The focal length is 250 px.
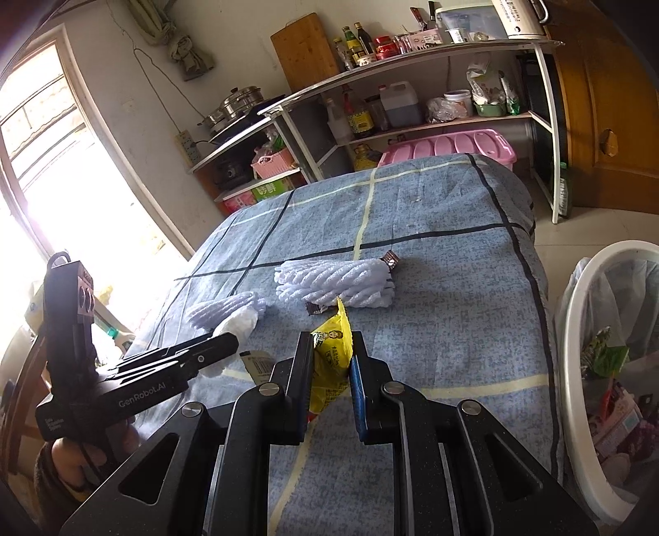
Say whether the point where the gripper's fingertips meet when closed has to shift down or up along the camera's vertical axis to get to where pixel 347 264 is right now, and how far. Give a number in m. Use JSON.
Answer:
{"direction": "up", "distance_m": 0.047}

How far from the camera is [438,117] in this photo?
875 mm

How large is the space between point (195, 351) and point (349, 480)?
135mm

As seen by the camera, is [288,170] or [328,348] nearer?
[328,348]

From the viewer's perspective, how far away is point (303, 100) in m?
1.00

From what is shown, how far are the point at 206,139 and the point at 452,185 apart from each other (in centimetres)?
154.4

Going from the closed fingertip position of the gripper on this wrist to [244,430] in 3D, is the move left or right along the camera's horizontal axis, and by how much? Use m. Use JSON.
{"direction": "left", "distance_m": 0.024}

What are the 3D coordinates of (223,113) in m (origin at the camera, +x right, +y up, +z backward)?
(-0.552, 0.870, -1.054)

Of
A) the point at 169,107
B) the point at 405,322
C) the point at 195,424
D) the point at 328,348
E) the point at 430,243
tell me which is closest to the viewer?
the point at 195,424

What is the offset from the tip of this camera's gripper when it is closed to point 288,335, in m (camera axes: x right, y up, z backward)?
(-0.038, -0.017, -0.099)

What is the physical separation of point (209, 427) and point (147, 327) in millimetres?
440

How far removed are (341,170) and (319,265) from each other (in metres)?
1.20

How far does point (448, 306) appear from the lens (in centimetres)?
17.1

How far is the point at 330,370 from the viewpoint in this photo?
0.380 feet

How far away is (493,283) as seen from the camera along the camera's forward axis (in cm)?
16.4

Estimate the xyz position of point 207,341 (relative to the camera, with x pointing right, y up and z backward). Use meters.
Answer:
(-0.092, -0.049, -0.174)

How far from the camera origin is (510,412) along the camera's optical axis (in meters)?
0.10

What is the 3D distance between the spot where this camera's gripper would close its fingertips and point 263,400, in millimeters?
61

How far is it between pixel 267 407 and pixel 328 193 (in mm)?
388

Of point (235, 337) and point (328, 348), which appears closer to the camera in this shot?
point (328, 348)

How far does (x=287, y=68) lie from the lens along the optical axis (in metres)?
1.01

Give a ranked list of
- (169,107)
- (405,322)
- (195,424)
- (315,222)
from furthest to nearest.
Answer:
(169,107)
(315,222)
(405,322)
(195,424)

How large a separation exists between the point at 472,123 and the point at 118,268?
3.59 m

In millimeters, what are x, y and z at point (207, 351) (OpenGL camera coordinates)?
(-90, -55, -167)

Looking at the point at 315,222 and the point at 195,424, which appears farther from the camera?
the point at 315,222

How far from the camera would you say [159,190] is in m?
1.12

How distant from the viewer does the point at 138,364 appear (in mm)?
162
